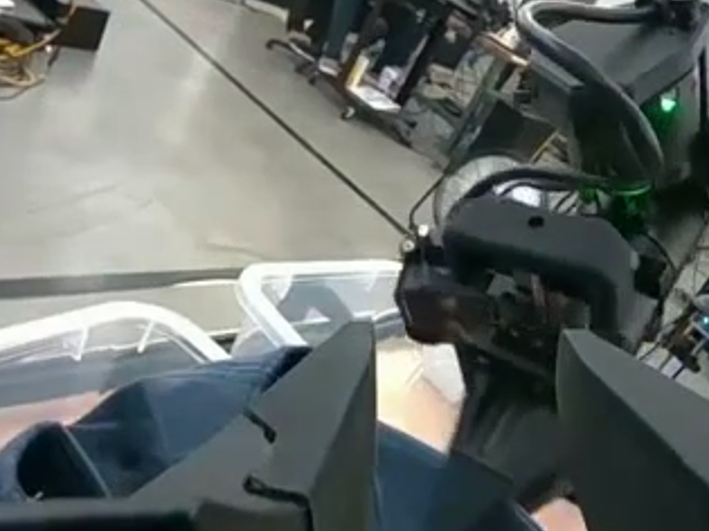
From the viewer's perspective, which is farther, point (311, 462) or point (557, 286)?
point (557, 286)

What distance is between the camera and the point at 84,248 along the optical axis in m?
2.22

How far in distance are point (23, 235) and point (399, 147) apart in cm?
282.0

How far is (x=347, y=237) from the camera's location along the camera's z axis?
3.15 meters

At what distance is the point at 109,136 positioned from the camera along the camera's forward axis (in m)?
2.91

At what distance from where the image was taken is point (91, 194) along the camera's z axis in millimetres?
2500

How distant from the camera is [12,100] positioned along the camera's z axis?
9.089 feet

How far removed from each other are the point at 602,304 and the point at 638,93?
0.09 meters

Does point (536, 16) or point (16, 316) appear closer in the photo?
point (536, 16)

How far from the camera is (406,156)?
14.685 ft

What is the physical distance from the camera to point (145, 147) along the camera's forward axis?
2.98m

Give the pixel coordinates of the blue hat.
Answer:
[151, 424]

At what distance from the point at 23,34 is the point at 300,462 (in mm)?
3433

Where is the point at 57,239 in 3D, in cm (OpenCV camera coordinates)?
(-86.5, -7.9, 220.1)

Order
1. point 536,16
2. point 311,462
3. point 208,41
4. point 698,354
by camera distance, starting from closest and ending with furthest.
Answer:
point 311,462, point 536,16, point 698,354, point 208,41

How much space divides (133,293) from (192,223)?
0.57 metres

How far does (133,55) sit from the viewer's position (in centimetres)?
375.5

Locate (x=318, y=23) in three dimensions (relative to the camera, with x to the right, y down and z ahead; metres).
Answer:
(-0.231, -1.592, 4.755)
